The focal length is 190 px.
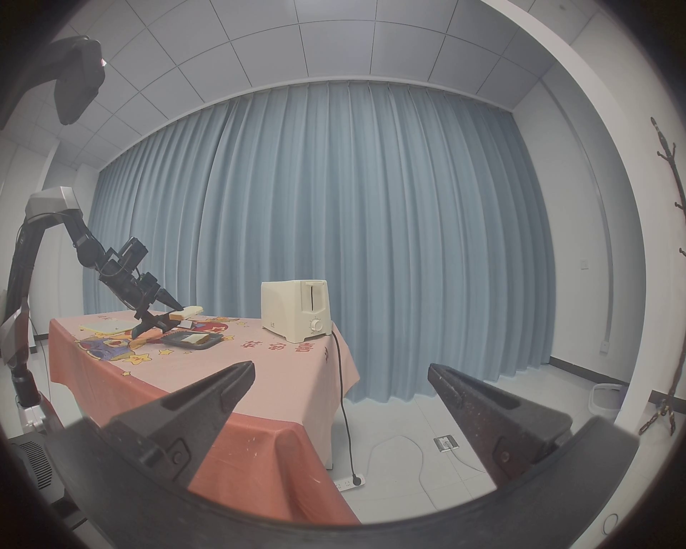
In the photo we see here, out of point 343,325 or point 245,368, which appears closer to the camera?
point 245,368

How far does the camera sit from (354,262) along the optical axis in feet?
4.117

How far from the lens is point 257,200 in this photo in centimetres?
129.9

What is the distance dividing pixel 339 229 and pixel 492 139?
5.857 ft

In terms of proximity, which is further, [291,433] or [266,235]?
[266,235]

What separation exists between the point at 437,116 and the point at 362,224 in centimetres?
132.3

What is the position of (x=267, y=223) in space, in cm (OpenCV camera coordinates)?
(-53.1, -36.7, 126.9)

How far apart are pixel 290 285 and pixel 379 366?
3.451 feet

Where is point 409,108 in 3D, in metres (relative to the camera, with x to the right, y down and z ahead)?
(0.637, -1.539, 1.317)

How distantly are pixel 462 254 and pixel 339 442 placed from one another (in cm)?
146.7

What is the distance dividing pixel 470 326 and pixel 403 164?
132.8cm

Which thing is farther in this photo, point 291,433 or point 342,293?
point 342,293

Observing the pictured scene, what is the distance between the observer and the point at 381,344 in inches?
48.40

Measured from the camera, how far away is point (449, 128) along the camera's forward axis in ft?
4.205

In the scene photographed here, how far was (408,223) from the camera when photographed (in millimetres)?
1250

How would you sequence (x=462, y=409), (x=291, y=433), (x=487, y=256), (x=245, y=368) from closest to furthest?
1. (x=462, y=409)
2. (x=245, y=368)
3. (x=291, y=433)
4. (x=487, y=256)

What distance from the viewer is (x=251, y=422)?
0.162 meters

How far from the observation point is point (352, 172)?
128.2 cm

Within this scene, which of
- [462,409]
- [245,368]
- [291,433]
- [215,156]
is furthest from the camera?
[215,156]

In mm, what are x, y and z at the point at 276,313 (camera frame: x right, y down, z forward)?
(-182, 112, 503)

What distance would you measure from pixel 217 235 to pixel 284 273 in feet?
2.242

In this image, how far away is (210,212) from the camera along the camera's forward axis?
1.285m

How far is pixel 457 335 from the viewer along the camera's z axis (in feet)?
3.952
